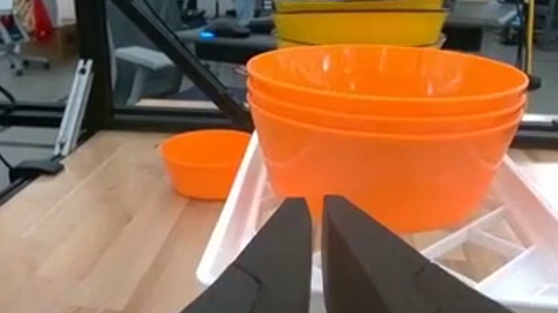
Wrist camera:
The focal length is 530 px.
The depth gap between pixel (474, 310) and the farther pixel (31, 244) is 41.4 centimetres.
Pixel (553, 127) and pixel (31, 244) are 72.0 centimetres apart.
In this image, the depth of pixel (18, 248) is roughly 47.1 centimetres.
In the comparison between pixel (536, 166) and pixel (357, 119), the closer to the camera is pixel (357, 119).
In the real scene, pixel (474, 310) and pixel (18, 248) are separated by 48.7 centimetres, point to point.
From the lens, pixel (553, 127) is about 79.0 centimetres away.
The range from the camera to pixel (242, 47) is 121.9 centimetres.
